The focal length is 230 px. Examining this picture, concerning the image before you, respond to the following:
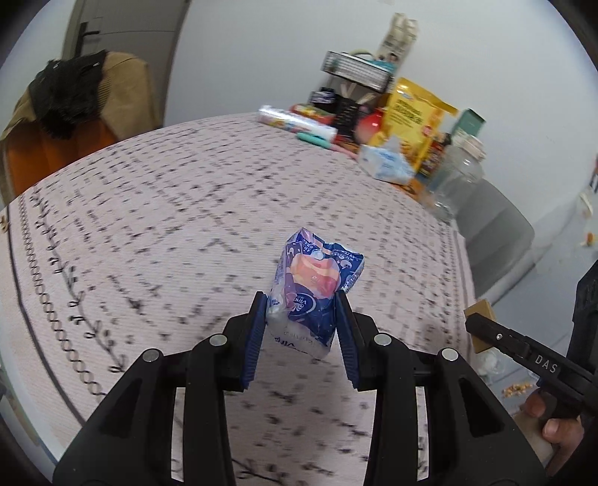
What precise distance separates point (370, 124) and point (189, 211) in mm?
633

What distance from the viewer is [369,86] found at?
0.688 meters

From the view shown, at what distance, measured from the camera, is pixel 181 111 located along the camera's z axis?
1.313 metres

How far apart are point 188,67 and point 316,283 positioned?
1.724 metres

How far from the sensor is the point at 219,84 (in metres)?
1.088

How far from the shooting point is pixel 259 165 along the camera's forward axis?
0.363 metres

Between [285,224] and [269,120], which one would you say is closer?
[285,224]

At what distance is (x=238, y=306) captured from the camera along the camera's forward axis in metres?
0.184

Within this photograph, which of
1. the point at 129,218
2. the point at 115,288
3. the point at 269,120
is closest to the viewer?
the point at 115,288

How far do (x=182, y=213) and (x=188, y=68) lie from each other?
1.555 meters

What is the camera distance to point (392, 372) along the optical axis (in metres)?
0.057

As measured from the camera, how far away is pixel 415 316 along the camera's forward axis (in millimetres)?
242

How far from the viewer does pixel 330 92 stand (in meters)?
0.822

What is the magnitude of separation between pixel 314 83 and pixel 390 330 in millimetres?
1056

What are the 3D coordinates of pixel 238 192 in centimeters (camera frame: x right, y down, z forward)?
(-7.9, -6.2, 29.3)

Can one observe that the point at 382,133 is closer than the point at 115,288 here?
No

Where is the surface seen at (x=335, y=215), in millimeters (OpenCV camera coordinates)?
(53, -35, 333)

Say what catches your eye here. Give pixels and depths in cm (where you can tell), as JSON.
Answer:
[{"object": "wrapped roll", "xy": [297, 125], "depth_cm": 52.2}, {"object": "wire rack", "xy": [357, 73]}, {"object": "yellow snack bag", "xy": [409, 114], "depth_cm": 56.0}, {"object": "clear jar", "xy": [458, 176]}, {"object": "tissue pack", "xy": [387, 166], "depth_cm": 48.3}, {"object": "box", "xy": [480, 312], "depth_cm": 14.9}]
